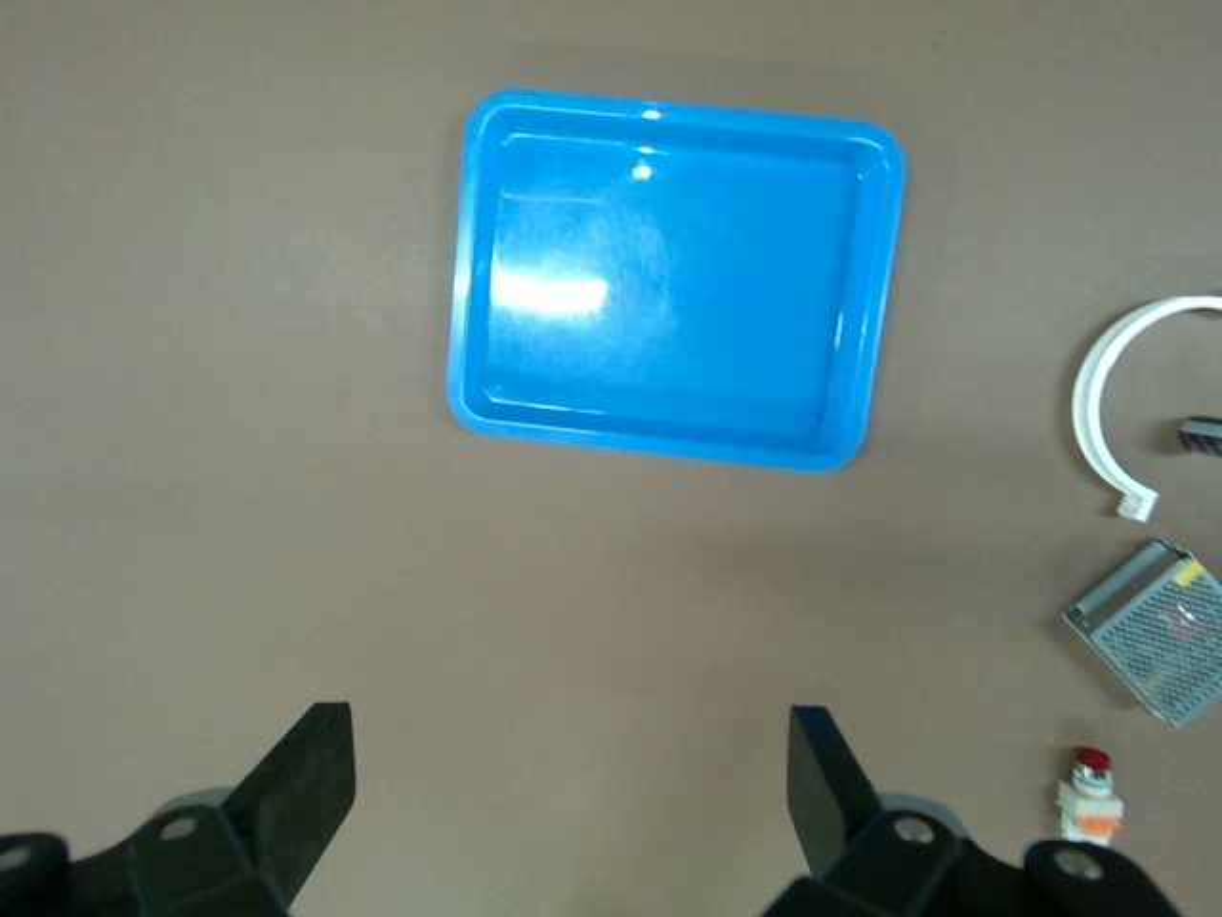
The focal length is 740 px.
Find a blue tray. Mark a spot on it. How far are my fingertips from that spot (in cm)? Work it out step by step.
Where the fingertips would meet: at (570, 746), depth ≈ 16.4 cm
Blue tray: at (673, 268), depth ≈ 59.7 cm
Forward = object depth - fingertip depth = 59.7 - 16.4 = 43.3 cm
Right of the fingertips ≈ 5.6 cm
Down from the fingertips ≈ -22.2 cm
Straight-line distance = √(forward² + right² + down²) = √(43.3² + 5.6² + (-22.2)²) = 49.0 cm
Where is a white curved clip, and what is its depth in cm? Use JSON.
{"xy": [1138, 501], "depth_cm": 58.7}
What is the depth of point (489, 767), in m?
0.68
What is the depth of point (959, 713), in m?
0.65
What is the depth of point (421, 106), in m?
0.59
